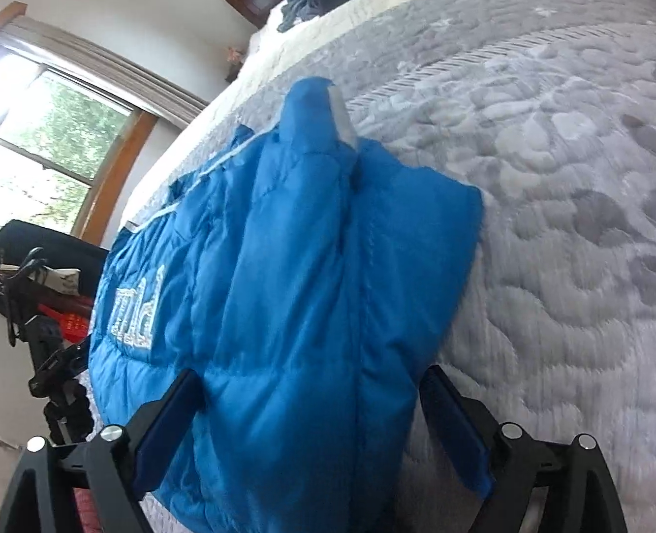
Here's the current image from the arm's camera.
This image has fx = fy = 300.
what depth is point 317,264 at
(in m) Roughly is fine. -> 0.09 m
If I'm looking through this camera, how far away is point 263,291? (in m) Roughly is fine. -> 0.09 m
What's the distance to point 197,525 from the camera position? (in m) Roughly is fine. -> 0.09 m
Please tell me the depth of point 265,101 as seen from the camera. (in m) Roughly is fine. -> 0.30 m
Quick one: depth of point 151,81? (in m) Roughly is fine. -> 1.53 m
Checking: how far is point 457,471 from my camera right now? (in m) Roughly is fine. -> 0.07 m
